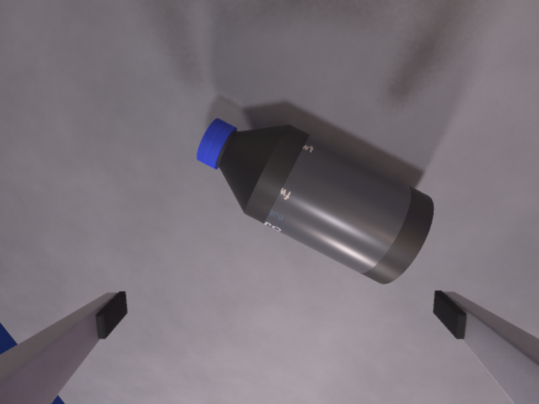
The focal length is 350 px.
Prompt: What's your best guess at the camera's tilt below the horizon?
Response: 58 deg

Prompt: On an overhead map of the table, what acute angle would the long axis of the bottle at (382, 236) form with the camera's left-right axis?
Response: 24 deg

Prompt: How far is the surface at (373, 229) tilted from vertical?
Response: 67 deg

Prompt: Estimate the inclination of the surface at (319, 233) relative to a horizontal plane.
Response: 9 deg

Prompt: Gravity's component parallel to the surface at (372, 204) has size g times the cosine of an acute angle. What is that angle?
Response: 46 deg

